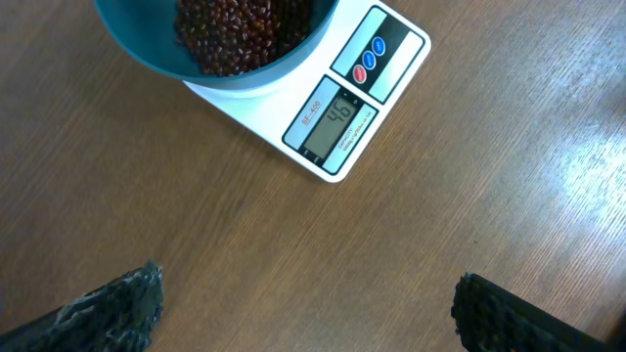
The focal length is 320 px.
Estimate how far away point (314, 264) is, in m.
0.279
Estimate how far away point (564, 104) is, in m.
0.272
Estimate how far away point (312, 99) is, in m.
0.268
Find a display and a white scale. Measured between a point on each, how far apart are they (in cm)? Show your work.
Display: at (342, 110), depth: about 26.9 cm
White scale: at (318, 111), depth: about 26.8 cm
Difference in the image plane: about 2.1 cm
Depth difference = 26.9 - 26.8 = 0.1 cm
Total distance = sqrt(difference in the image plane^2 + depth difference^2) = sqrt(2.1^2 + 0.1^2) = 2.1 cm
